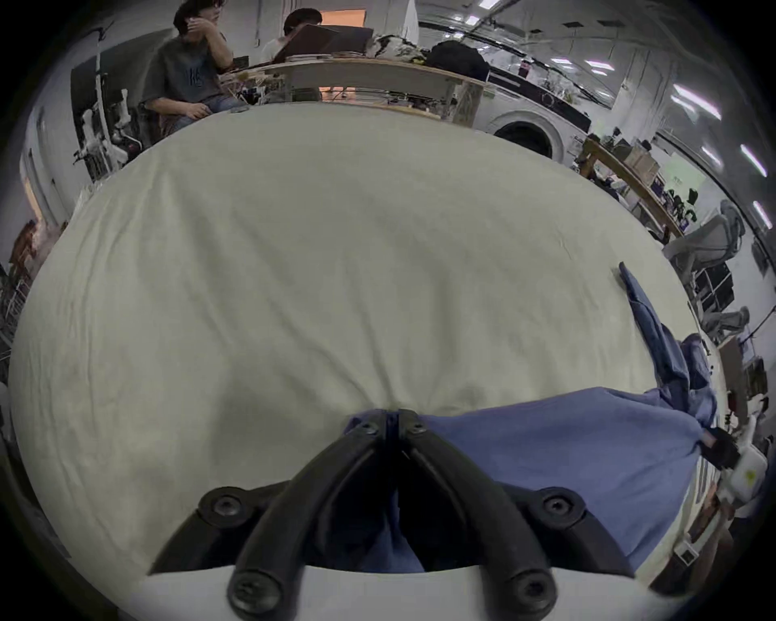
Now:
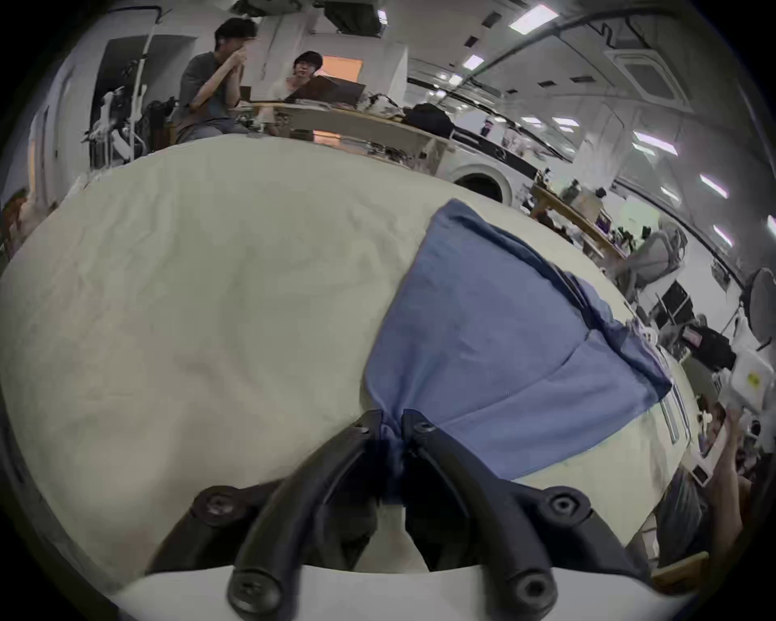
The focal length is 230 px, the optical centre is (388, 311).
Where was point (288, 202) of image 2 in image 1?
[235, 265]
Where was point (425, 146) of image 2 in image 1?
[456, 92]
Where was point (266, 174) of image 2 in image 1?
[223, 183]
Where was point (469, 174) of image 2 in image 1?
[514, 123]
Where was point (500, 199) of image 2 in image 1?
[549, 153]
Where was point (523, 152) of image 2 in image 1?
[571, 98]
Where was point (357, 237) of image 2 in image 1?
[372, 366]
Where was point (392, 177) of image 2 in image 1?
[424, 141]
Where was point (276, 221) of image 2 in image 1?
[211, 345]
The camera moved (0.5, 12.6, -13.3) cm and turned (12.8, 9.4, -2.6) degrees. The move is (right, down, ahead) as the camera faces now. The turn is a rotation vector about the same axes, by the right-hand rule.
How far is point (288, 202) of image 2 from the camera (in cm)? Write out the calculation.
Match in image 1: (235, 265)
Lens distortion: too large to triangulate
Depth ≈ 24.6 cm
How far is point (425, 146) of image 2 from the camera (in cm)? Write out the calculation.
Match in image 1: (456, 92)
Lens distortion: too large to triangulate
Depth ≈ 92.7 cm
